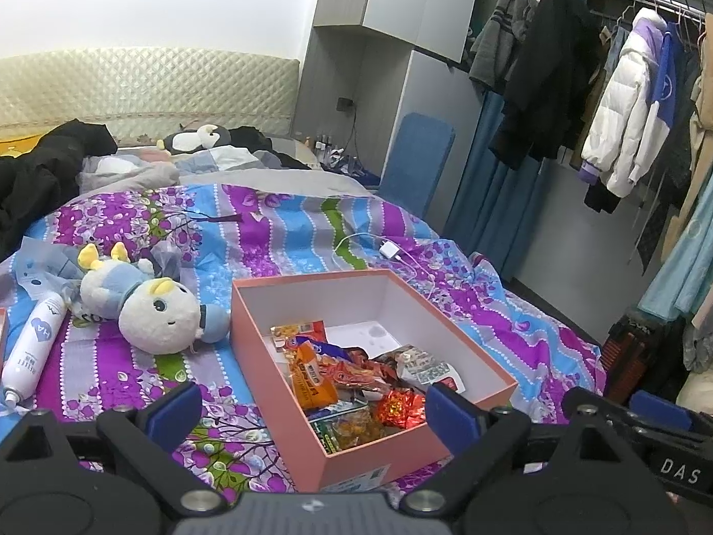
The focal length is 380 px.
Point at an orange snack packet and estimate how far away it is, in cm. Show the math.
Location: (313, 391)
Edges: (295, 356), (323, 406)
Span in pixels = √((323 − 295)² + (406 − 356)²) = 57 px
Actual span ≈ 8.0 cm
Distance = focal length × actual span ÷ span in pixels = 380 × 8.0 ÷ 57 = 53.3 cm
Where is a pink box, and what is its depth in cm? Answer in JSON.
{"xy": [370, 310], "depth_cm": 76.4}
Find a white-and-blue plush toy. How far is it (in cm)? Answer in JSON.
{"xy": [160, 317], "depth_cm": 54.0}
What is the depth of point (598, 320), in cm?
192.0
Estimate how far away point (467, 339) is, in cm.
56.6
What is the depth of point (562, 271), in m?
2.126
